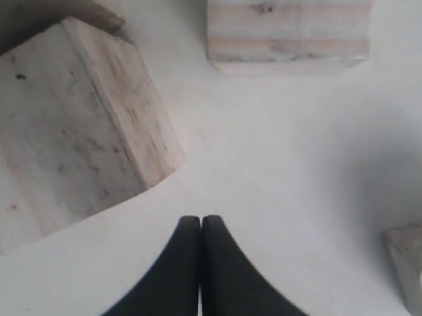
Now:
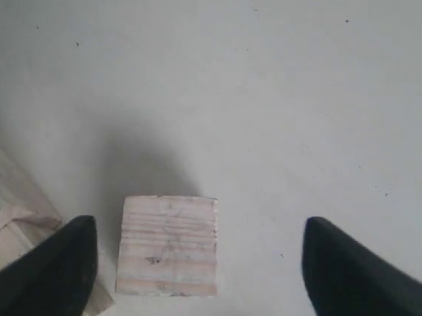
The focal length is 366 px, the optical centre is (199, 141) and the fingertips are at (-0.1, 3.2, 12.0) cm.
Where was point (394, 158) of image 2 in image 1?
out of view
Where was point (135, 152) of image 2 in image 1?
out of view
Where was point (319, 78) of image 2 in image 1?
out of view
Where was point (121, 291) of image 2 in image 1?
[216, 56]
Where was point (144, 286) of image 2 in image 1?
[251, 48]
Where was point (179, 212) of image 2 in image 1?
out of view
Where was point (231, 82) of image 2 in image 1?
out of view
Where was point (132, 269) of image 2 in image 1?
[229, 24]
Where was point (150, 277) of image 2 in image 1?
[259, 35]
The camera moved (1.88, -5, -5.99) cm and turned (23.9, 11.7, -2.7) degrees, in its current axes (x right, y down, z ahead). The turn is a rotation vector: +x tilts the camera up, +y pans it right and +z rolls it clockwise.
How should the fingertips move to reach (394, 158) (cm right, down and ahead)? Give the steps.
In image 1: out of view, so can't triangulate
Estimated depth ≈ 25.8 cm
Right of the camera = (x − centre x) × depth ÷ focal length = (394 − 199) × 25.8 ÷ 366 = 13.7 cm
Down from the camera = (y − centre y) × depth ÷ focal length = (158 − 141) × 25.8 ÷ 366 = 1.2 cm
From the fingertips = (right, down, depth) − fingertips = (13.7, 1.2, 25.8) − (-0.1, 3.2, 12.0) = (13.8, -2.0, 13.8) cm
Would closing now pinch that exact spot? no
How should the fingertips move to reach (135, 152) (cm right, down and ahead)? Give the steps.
In image 1: out of view, so can't triangulate
Estimated depth ≈ 25.5 cm
Right of the camera = (x − centre x) × depth ÷ focal length = (135 − 199) × 25.5 ÷ 366 = -4.5 cm
Down from the camera = (y − centre y) × depth ÷ focal length = (152 − 141) × 25.5 ÷ 366 = 0.8 cm
From the fingertips = (right, down, depth) − fingertips = (-4.5, 0.8, 25.5) − (-0.1, 3.2, 12.0) = (-4.4, -2.4, 13.5) cm
Would closing now pinch that exact spot? no
